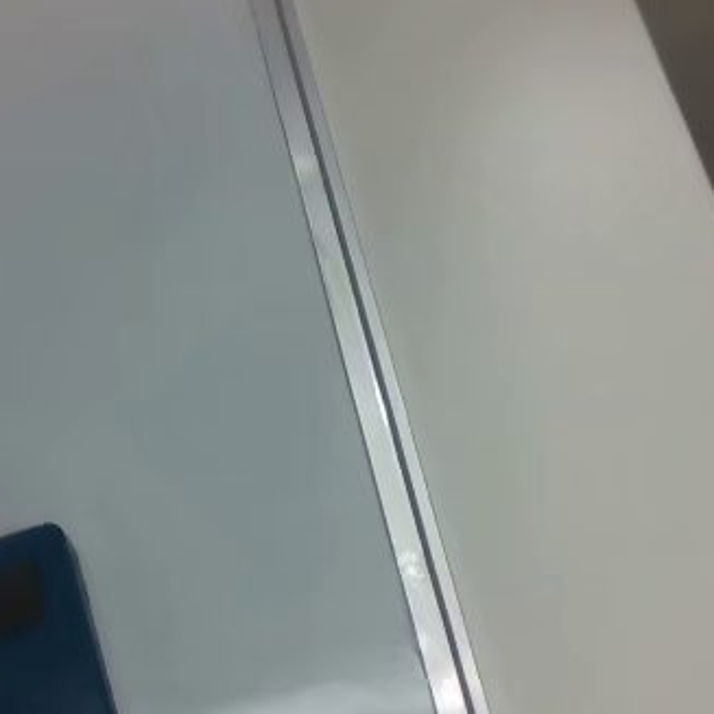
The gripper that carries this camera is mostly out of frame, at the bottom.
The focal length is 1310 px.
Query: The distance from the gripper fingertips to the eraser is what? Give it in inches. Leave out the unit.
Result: 12.0
